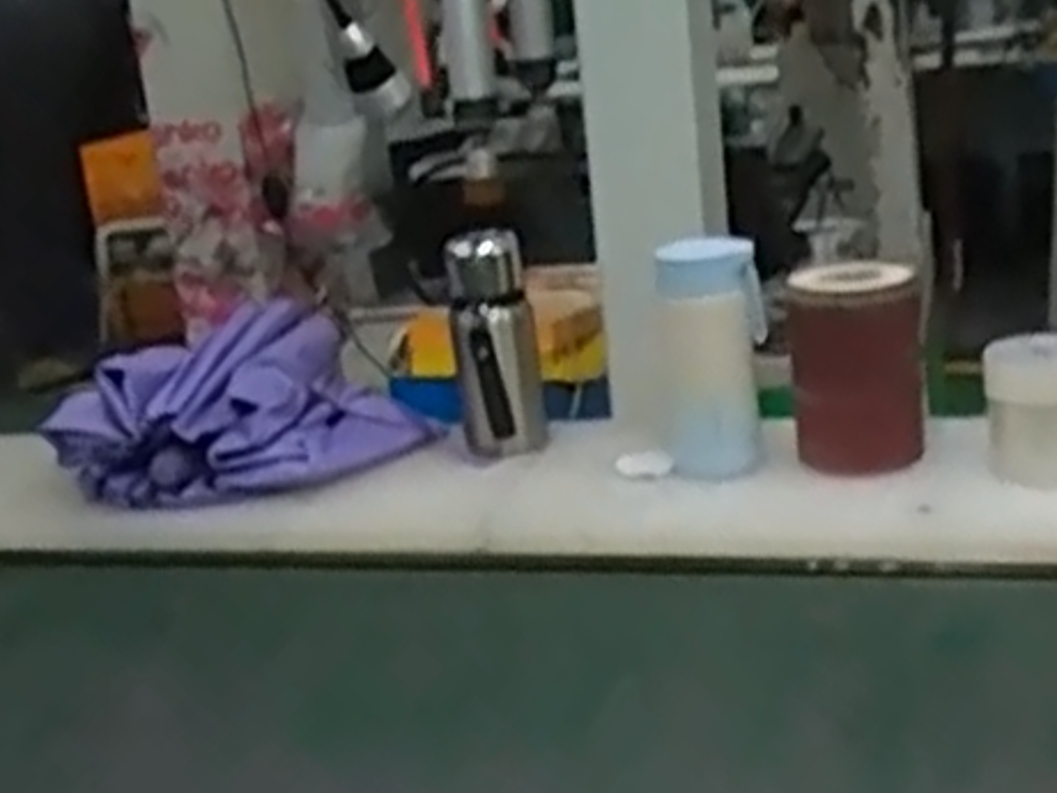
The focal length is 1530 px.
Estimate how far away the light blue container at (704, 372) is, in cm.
118.6
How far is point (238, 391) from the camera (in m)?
1.252
